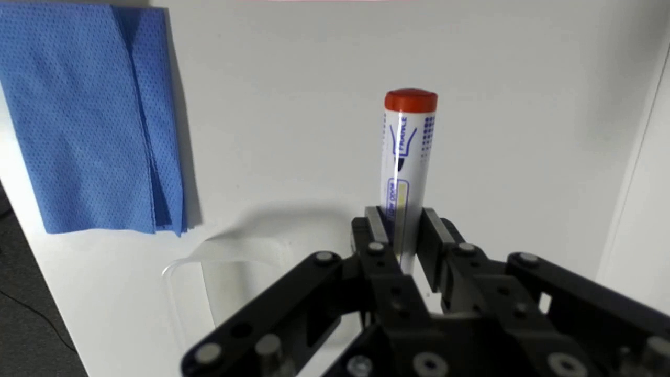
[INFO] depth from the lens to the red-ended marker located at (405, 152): 142 millimeters
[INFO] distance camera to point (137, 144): 322 millimeters
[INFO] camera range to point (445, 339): 82 millimeters
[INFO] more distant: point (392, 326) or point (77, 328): Point (77, 328)
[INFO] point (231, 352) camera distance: 84 millimeters
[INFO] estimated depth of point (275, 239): 366 millimeters
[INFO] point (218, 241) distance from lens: 366 millimeters
